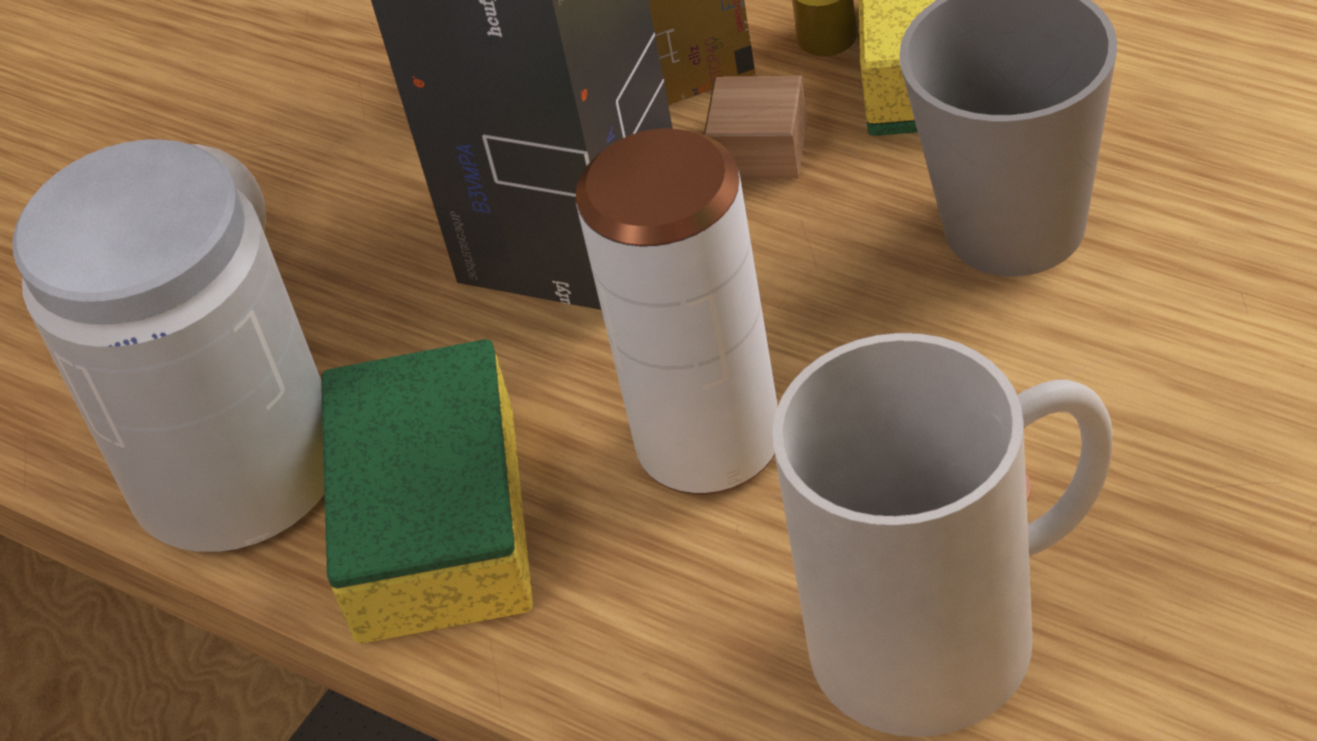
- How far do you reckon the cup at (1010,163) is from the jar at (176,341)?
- about 29.5 centimetres
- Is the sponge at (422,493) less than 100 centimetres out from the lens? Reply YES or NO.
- YES
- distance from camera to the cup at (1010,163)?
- about 80.4 centimetres
